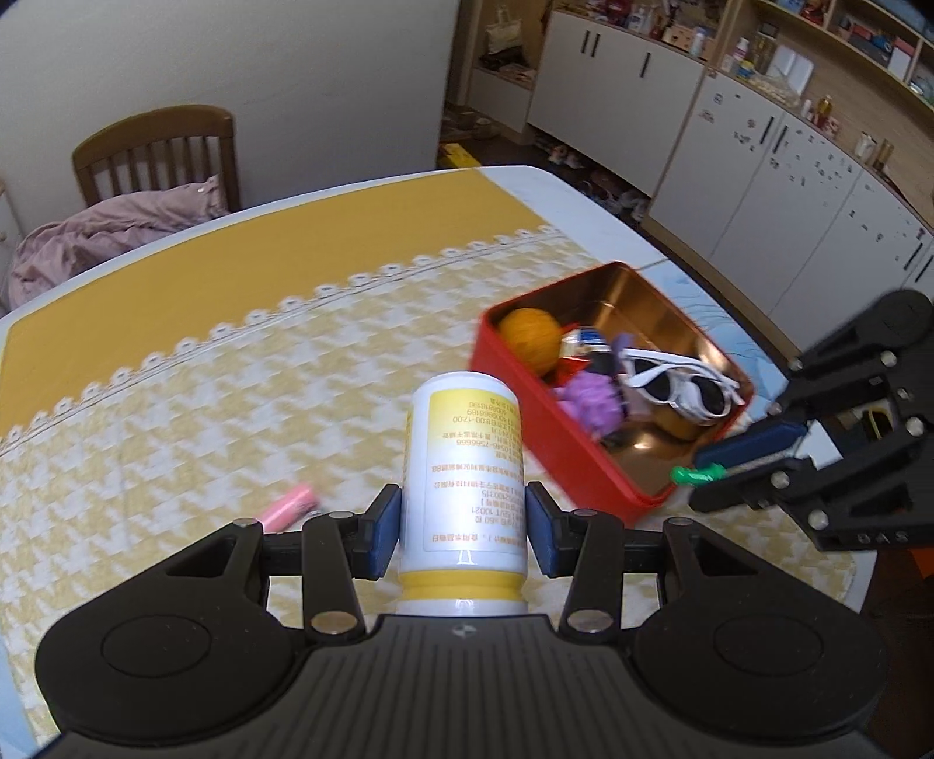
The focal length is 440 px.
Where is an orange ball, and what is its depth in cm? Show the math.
Location: (529, 337)
Opposite edges: (510, 311), (557, 361)
Span in the image = √((557 − 510)² + (361 − 311)²) = 69 px
Real span ≈ 5.3 cm
Distance = focal length × real span ÷ span in the image = 440 × 5.3 ÷ 69 = 33.8 cm
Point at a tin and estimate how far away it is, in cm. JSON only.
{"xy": [561, 433], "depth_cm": 28.1}
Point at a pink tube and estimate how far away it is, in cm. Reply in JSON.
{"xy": [290, 506], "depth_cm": 26.0}
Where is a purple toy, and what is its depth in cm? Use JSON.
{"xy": [591, 404], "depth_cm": 29.8}
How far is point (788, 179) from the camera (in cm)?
130.6
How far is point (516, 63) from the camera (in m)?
2.368
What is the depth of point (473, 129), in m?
2.447
